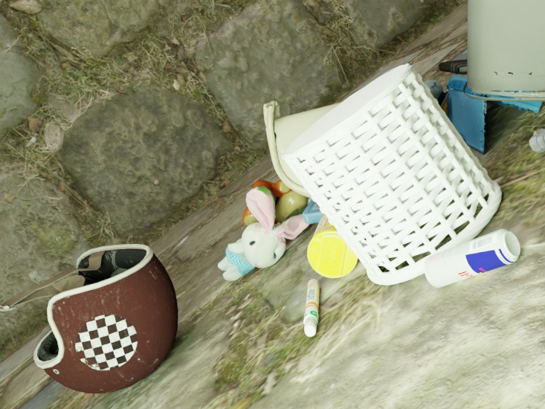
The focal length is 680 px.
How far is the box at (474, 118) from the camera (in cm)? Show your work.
Edges: (448, 81), (538, 112)
Physical size: about 15.1 cm
Apparent size = sqrt((538 - 448)^2 + (112 - 81)^2) = 95 px
Depth = focal length * physical size / apparent size = 680 * 15.1 / 95 = 108.1 cm
